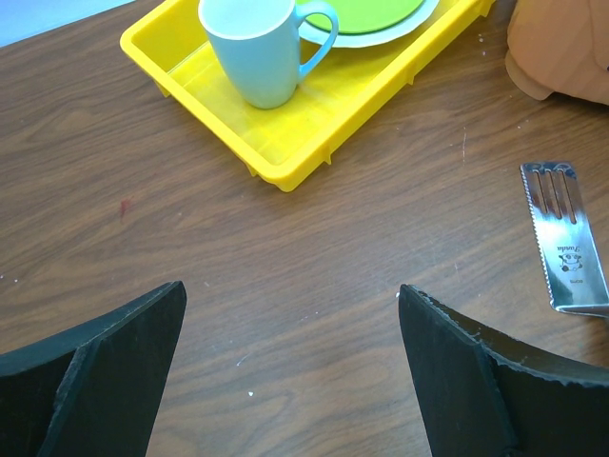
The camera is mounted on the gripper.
Operator: For the log: distance between the spot at (x=121, y=235) and the spot at (x=480, y=331)? (Unit: millimetres) Tell me briefly.
Robot: Just about 357 mm.
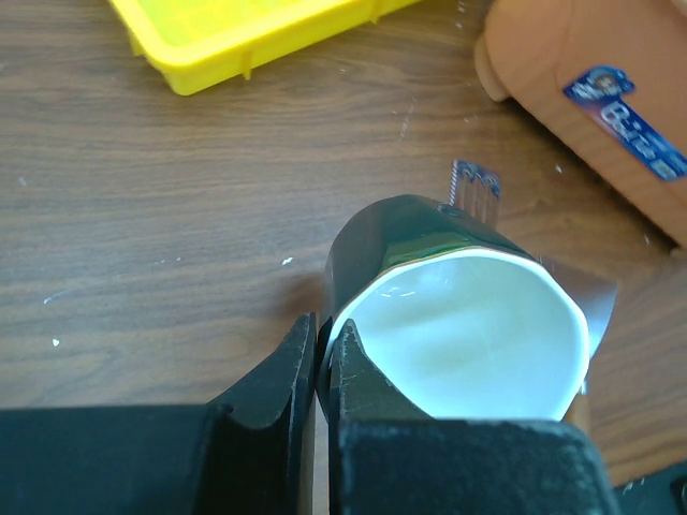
Operator: For the log: distance between the spot at (x=38, y=128) and the spot at (x=507, y=413)? (Unit: millimetres) Tell me briefly.
Robot: Just about 316 mm.
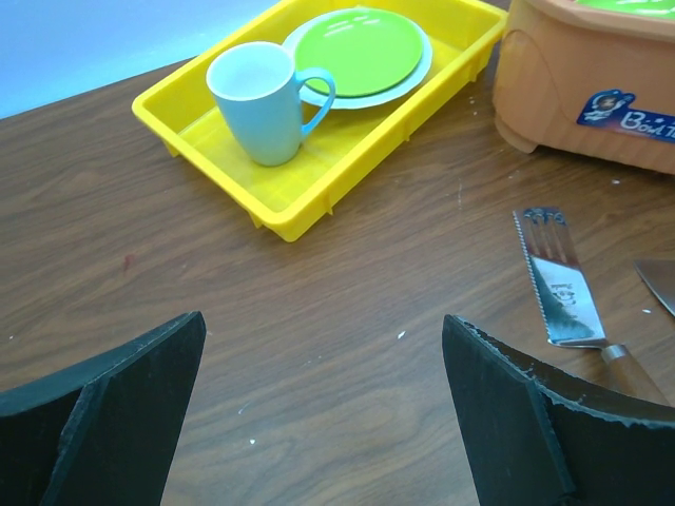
Operator: For the log: distance between the spot at (x=496, y=235) and the spot at (x=613, y=258)? (Unit: millimetres) Tell me briefly.
Robot: Just about 106 mm.
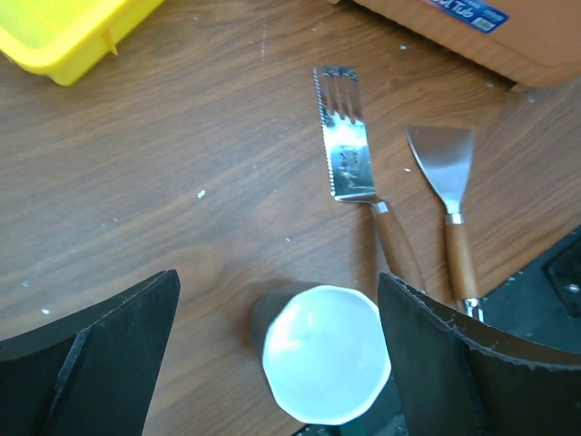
Operator: For the log: distance between the spot at (x=373, y=34) and the spot at (x=400, y=203)? (Unit: millimetres) Tell me briefly.
Robot: Just about 187 mm.
